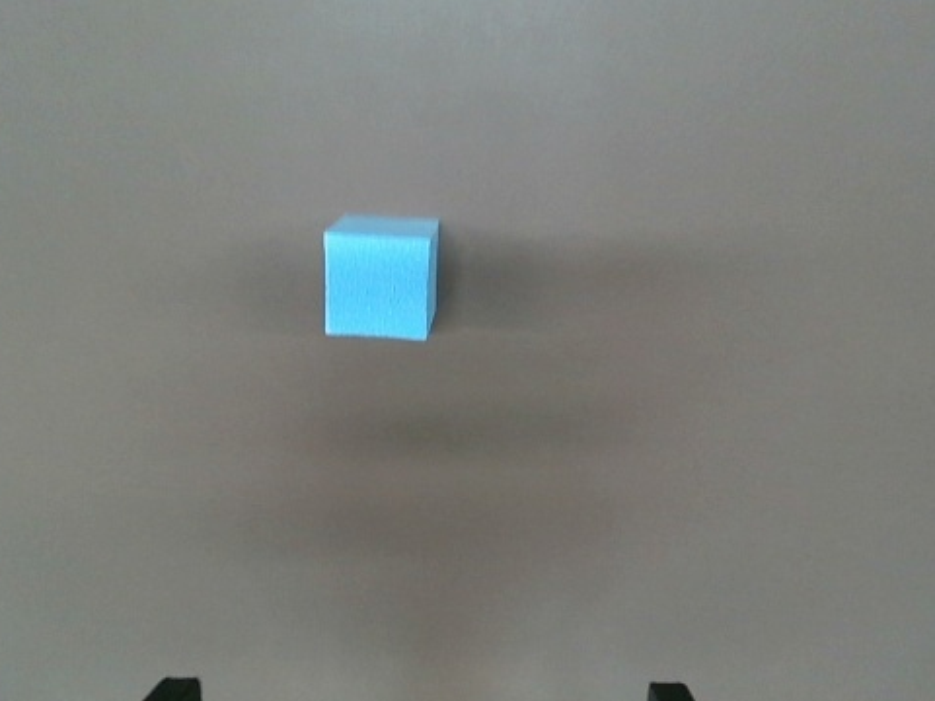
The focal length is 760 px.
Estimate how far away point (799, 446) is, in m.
0.524
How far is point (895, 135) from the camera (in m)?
0.441
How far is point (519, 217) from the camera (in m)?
0.465
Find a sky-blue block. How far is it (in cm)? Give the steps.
Location: (380, 258)
Edges: (326, 274), (435, 280)
Size in the image = sqrt((435 - 326)^2 + (280 - 274)^2) = 109 px
Physical size: about 5.9 cm
Distance = focal length * physical size / size in the image = 760 * 5.9 / 109 = 41.1 cm
